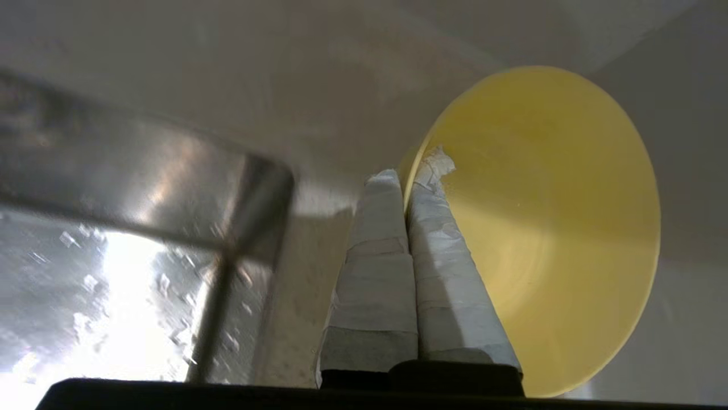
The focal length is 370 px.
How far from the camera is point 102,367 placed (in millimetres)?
349

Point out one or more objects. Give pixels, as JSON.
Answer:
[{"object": "sink", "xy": [142, 182]}, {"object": "pale yellow bowl", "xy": [557, 227]}]
